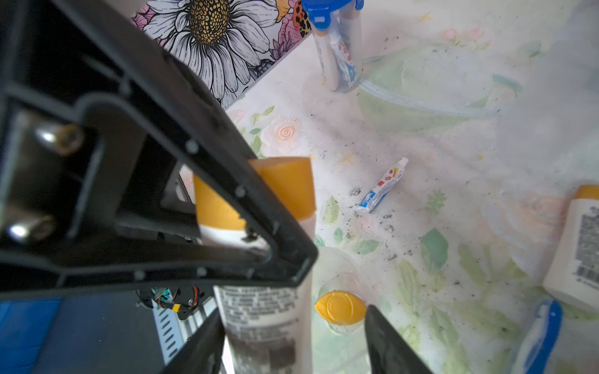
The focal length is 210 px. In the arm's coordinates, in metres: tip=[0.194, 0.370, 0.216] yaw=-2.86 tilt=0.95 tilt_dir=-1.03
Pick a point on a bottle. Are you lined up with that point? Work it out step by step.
Bottle: at (259, 310)
Where the gripper would land if it went straight down: (295, 315)
Error right in the picture ≈ -0.001 m
Error up in the picture ≈ 0.002 m
Picture right, in the arm's axes = (cos(yaw), sin(yaw)) = (cos(-2.86), sin(-2.86)) = (-0.961, -0.278)
Picture up, in the arm's axes = (-sin(yaw), cos(yaw)) = (0.278, -0.961)
Move = error right * picture right + error up * picture up = -0.001 * (-0.961, -0.278) + 0.002 * (0.278, -0.961) = (0.002, -0.002) m
Goal = tip + move = (0.194, 0.370) + (0.002, -0.002) = (0.196, 0.368) m
Length of the move = sqrt(0.002^2 + (-0.002)^2) = 0.003 m
Lined up (within 0.02 m)? 0.003 < 0.02, so yes
